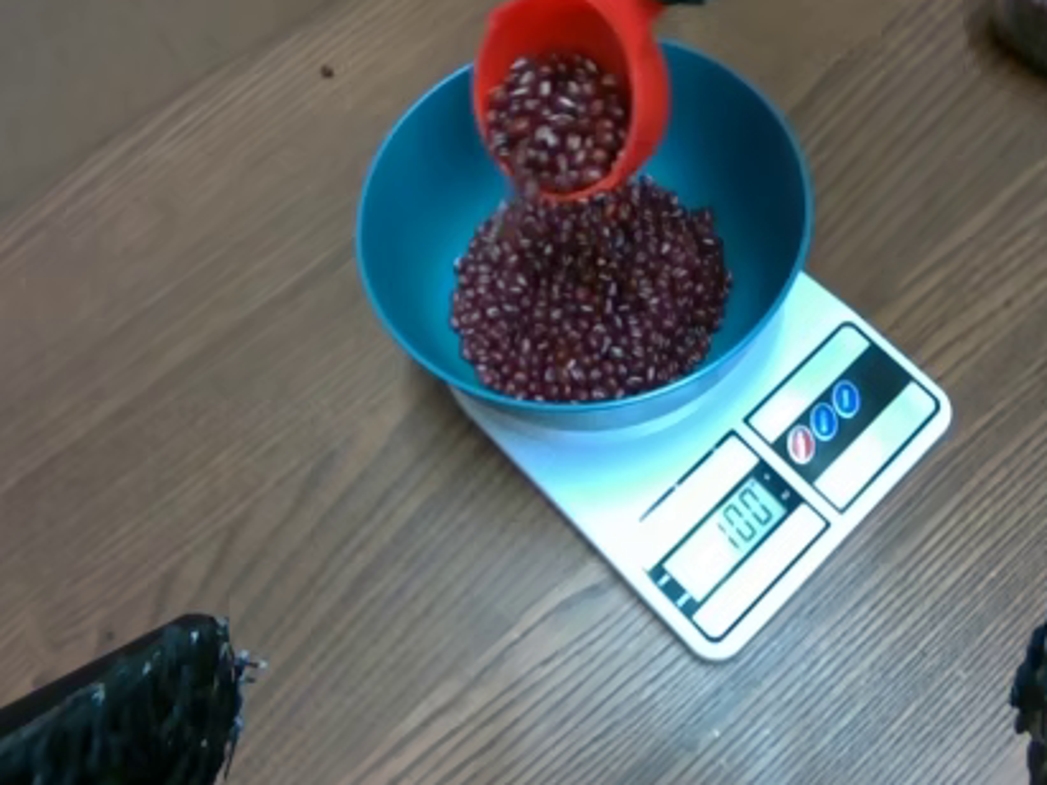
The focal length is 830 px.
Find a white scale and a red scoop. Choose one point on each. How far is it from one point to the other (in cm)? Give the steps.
White scale: at (714, 495), depth ≈ 33.6 cm
Red scoop: at (594, 24), depth ≈ 24.1 cm
Gap in the image plane ≈ 15.8 cm
Depth gap = 33.6 - 24.1 = 9.5 cm
Total distance = sqrt(gap in the image plane^2 + depth gap^2) = sqrt(15.8^2 + 9.5^2) = 18.4 cm
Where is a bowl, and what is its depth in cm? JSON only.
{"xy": [729, 164], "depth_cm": 35.0}
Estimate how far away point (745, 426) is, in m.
0.346
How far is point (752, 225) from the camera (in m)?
0.346
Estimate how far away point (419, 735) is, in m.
0.321
